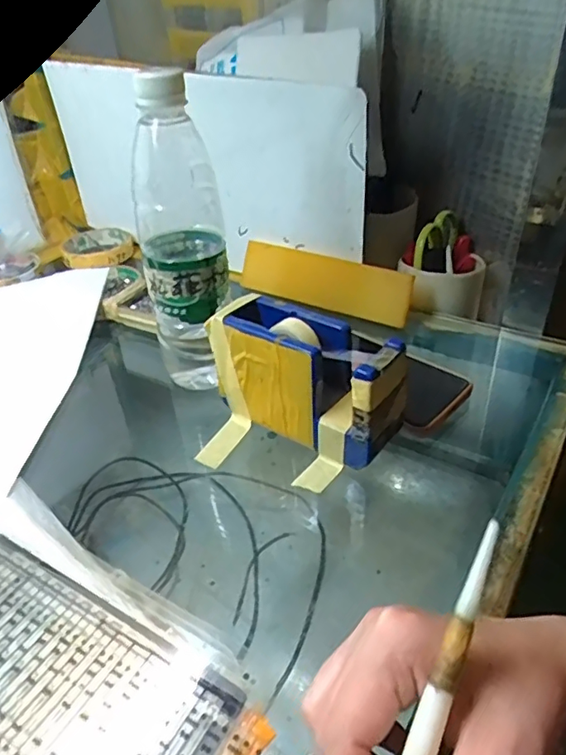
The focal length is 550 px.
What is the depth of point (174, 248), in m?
0.375
